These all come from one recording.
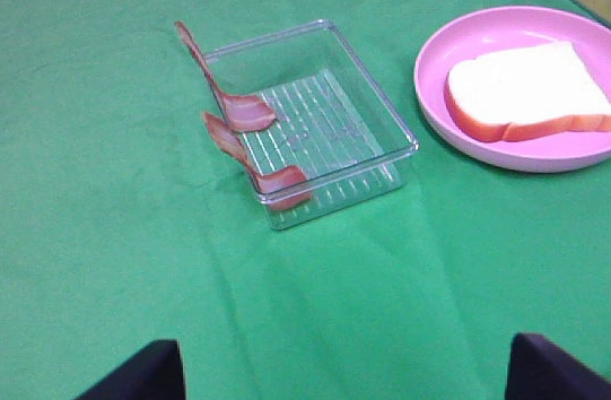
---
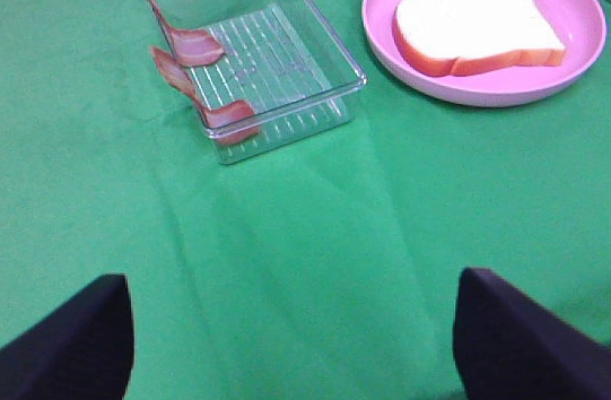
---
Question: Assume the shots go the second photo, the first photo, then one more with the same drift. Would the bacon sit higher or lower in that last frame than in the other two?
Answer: Lower

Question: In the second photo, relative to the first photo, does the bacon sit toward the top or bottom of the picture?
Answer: Top

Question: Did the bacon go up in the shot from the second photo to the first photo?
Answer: No

